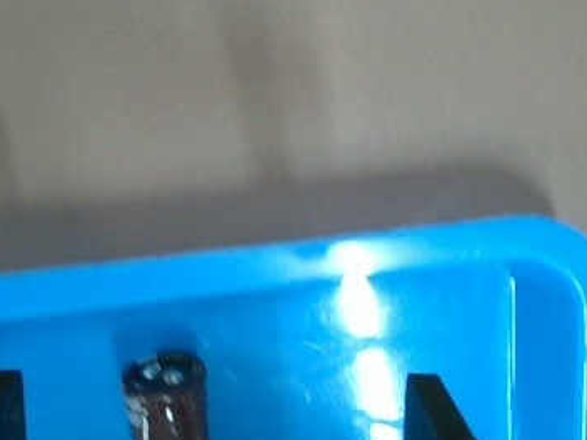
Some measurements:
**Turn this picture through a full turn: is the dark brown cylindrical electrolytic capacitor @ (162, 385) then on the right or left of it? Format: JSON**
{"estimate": "left"}

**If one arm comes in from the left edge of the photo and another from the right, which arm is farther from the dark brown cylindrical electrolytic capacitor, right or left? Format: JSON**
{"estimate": "right"}

